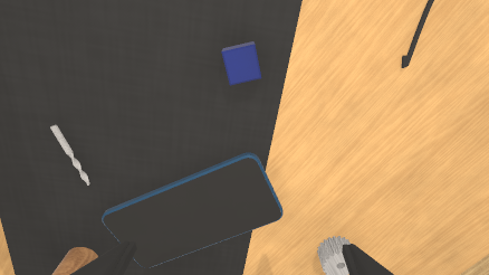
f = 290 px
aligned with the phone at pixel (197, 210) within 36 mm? No
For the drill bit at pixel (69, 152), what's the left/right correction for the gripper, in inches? 5.9 in left
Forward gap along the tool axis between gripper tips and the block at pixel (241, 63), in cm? 11.2 cm
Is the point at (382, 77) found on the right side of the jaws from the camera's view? Yes
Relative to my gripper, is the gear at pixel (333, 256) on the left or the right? Right
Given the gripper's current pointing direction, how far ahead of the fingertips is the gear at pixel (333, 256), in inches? 4.6 in
